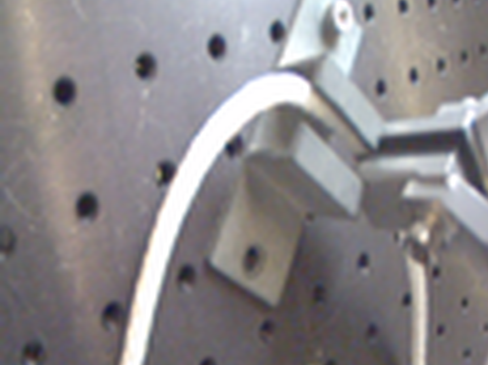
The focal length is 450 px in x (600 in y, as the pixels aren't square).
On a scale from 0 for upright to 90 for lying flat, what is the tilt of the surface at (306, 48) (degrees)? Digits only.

87

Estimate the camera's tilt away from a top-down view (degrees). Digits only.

32

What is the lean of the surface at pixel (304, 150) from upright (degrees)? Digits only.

86

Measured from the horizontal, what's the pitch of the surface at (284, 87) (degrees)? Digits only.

13

